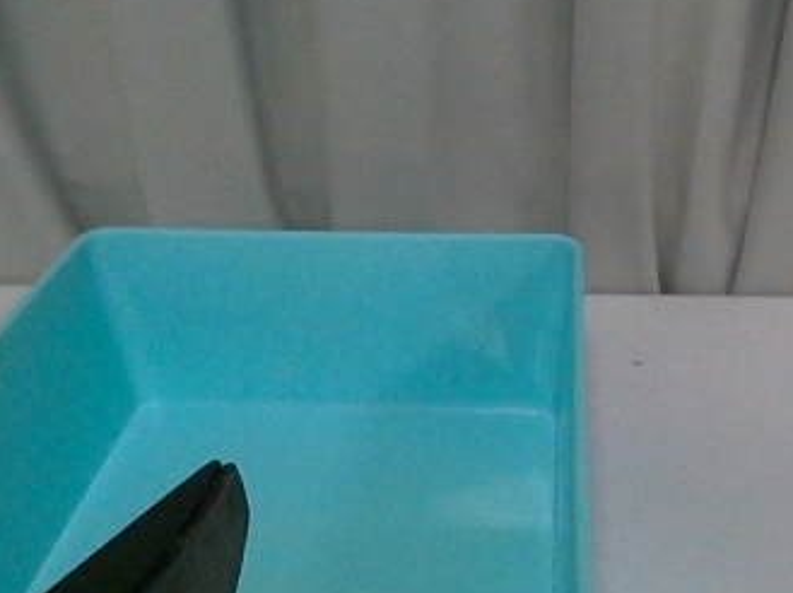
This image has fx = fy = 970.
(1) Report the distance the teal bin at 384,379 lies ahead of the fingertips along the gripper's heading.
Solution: Close to 32.6 cm.
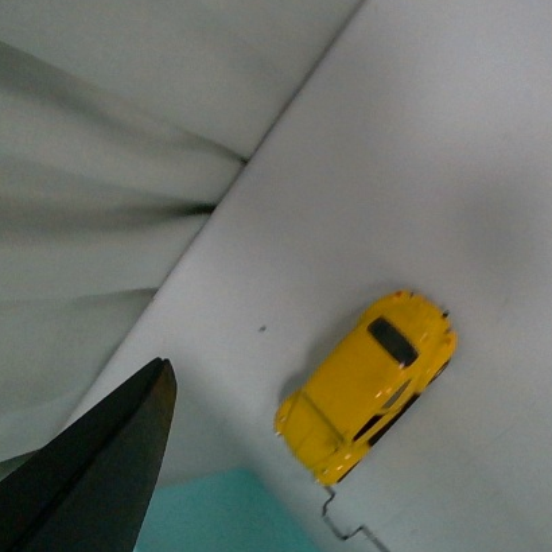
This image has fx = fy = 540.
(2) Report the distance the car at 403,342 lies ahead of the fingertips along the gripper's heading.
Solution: Close to 11.2 cm.
